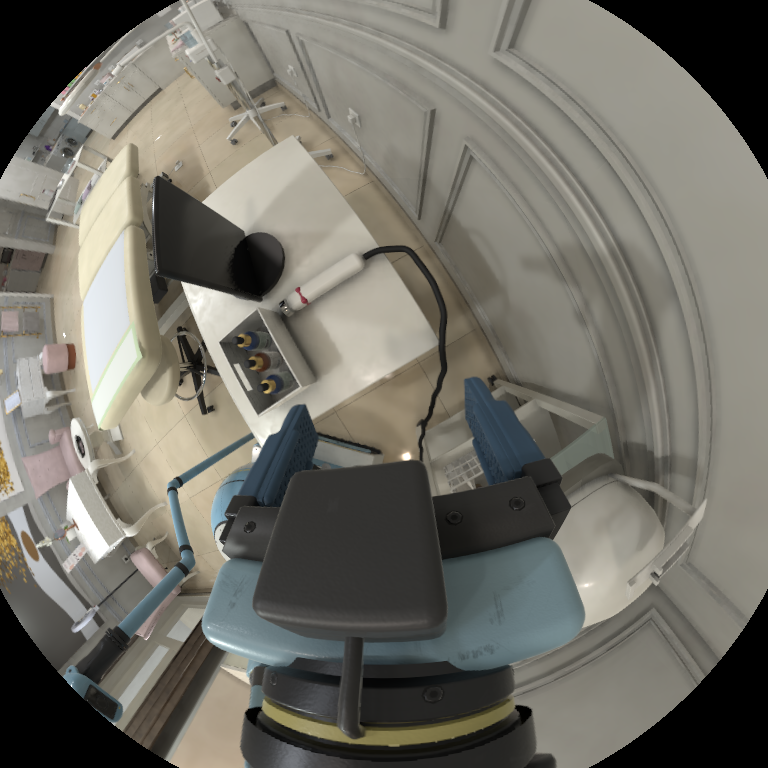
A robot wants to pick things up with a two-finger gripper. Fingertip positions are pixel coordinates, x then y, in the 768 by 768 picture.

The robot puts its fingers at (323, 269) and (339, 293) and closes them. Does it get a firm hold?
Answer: Yes

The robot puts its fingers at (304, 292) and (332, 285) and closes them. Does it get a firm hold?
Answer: No

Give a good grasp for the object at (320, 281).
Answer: [[313, 274], [329, 300]]

